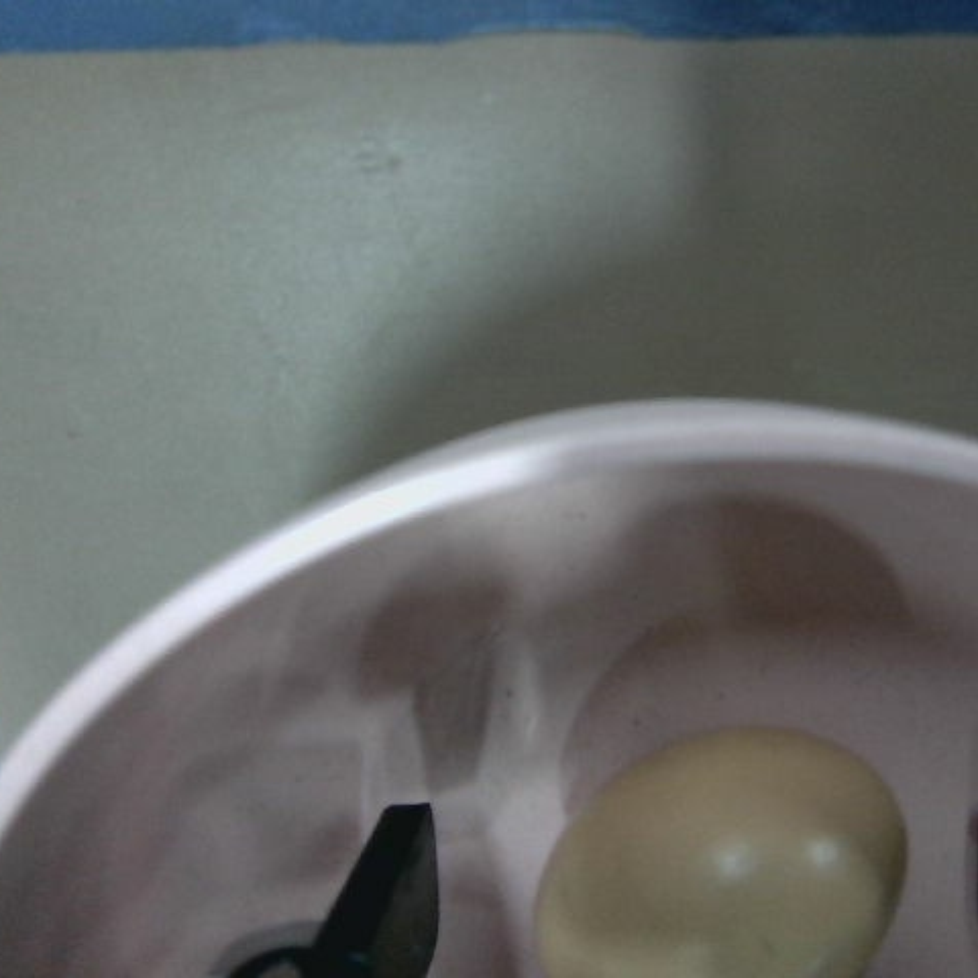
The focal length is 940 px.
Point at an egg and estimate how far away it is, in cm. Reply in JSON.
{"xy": [740, 854], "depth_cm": 13.0}
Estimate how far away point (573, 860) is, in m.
0.147
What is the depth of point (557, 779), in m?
0.160
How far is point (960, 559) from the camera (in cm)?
14.2
